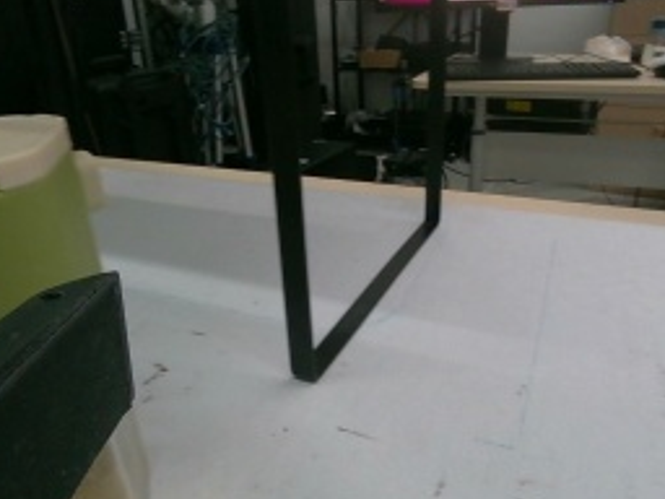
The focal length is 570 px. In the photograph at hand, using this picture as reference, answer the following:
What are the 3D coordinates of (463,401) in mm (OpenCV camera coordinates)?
(53, 62, 227)

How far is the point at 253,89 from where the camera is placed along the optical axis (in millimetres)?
2469

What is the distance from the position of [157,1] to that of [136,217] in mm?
2446

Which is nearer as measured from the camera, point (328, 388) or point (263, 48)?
point (263, 48)

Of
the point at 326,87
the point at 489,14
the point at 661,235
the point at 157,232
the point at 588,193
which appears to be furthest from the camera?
the point at 326,87

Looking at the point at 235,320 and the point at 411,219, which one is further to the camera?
the point at 411,219

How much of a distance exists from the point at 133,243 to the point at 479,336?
249mm

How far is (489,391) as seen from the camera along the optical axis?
0.23 meters

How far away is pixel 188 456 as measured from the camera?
20.8cm

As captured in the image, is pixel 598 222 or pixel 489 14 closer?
pixel 598 222

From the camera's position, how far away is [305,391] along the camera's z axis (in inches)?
9.38

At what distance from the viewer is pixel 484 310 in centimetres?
29.2

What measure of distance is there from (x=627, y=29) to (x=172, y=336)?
7.350 ft

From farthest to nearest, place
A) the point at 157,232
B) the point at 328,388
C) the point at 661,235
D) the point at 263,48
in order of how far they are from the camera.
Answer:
1. the point at 157,232
2. the point at 661,235
3. the point at 328,388
4. the point at 263,48

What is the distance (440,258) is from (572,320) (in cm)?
9.4

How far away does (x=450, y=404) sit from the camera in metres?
0.23

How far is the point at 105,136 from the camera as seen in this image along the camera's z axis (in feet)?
6.45

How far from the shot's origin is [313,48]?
254.8cm

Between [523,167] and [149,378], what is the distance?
5.302ft

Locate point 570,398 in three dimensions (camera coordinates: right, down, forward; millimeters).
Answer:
(97, 61, 225)

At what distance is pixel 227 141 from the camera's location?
8.067ft

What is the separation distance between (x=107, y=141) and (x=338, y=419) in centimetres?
196.8

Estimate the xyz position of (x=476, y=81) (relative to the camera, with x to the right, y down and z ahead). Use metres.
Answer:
(0.320, -0.371, 1.246)
